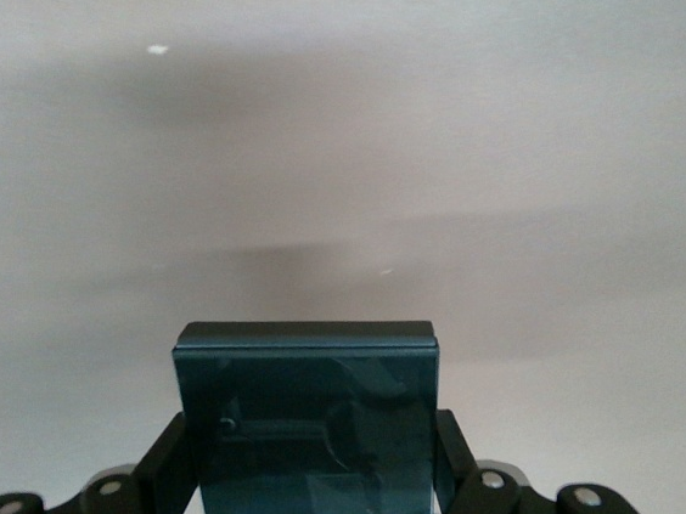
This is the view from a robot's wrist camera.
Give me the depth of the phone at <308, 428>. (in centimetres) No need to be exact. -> ~13 centimetres
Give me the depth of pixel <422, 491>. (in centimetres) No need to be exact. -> ~14 centimetres
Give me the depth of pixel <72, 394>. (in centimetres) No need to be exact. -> ~26 centimetres
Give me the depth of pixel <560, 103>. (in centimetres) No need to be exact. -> ~19 centimetres
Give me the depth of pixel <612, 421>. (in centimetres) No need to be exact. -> ~27 centimetres
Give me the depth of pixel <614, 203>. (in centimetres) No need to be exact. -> ~21 centimetres
